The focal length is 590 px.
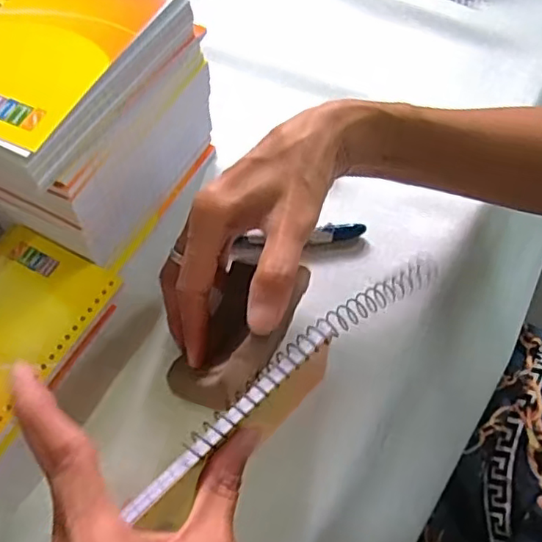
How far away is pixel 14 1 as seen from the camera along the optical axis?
310 millimetres

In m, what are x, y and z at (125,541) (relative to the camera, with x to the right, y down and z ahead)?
(-0.051, 0.096, 0.232)

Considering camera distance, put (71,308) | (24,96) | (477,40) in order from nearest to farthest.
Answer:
(24,96) < (71,308) < (477,40)

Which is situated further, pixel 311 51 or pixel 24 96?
pixel 311 51

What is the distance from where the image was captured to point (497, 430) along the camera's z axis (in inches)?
17.89

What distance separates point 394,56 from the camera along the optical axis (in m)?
0.487

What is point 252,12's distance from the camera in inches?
20.09

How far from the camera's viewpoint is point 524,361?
1.556 feet

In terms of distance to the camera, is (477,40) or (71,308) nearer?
(71,308)

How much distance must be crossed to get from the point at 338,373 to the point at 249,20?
1.081 ft

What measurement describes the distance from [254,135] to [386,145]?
0.212 meters

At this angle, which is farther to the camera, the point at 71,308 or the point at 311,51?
the point at 311,51

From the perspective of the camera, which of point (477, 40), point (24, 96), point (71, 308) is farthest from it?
point (477, 40)

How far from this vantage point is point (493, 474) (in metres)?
0.461

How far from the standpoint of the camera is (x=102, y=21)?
304 millimetres

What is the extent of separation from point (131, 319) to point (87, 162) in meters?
0.112

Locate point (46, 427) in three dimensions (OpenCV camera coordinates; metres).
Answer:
(-0.084, 0.058, 0.244)

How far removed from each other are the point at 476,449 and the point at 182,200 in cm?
28.9

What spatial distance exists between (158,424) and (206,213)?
0.429 ft

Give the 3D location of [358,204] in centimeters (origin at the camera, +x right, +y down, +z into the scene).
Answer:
(6.4, -4.9, 41.0)

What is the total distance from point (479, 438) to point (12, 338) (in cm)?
33.2

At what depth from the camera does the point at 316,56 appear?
49.4cm

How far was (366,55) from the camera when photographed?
1.607 ft
